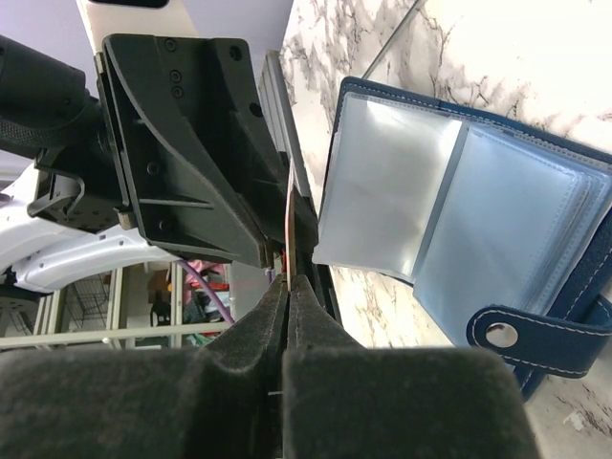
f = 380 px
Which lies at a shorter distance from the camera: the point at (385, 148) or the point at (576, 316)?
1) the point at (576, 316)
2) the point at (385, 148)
1
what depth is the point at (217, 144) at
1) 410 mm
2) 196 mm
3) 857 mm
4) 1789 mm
2
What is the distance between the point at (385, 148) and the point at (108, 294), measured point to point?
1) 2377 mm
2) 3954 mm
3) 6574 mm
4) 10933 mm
1
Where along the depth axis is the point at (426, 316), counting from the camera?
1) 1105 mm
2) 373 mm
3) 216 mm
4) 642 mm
3
